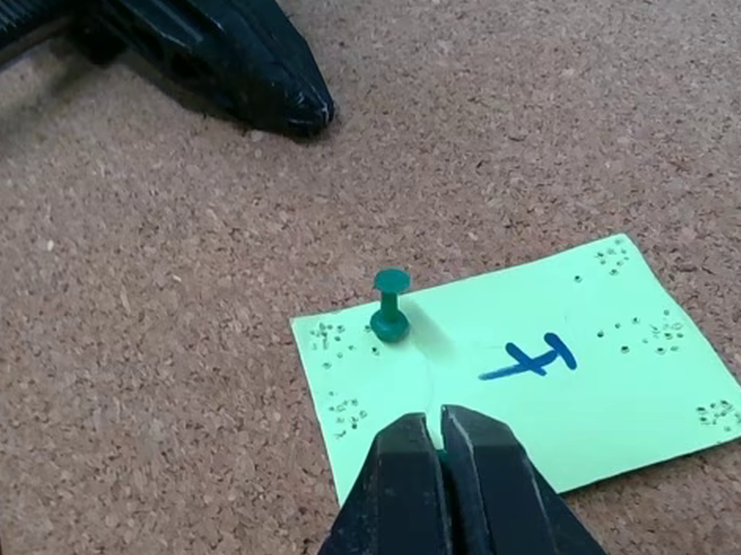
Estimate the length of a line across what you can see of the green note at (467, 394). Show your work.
True size ≈ 7.8 cm
Edges: (323, 432), (702, 334)
Apparent size = √((702 − 323)² + (432 − 334)²) = 391 px
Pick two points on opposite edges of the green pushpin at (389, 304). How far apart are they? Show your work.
True size ≈ 1.5 cm
Edges: (388, 342), (391, 269)
Apparent size = √((391 − 388)² + (342 − 269)²) = 73 px
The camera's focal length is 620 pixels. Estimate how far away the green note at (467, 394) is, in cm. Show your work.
Depth = focal length × true size / apparent size = 620 × 7.8 / 391 = 12.4 cm
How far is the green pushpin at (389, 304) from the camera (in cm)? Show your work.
Depth = focal length × true size / apparent size = 620 × 1.5 / 73 = 12.7 cm
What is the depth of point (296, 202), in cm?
15.1
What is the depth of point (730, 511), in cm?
10.6
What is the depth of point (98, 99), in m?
0.18
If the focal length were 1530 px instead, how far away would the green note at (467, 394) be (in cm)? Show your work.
Depth = focal length × true size / apparent size = 1530 × 7.8 / 391 = 30.5 cm
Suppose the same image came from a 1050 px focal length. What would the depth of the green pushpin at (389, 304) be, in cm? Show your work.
Depth = focal length × true size / apparent size = 1050 × 1.5 / 73 = 21.6 cm
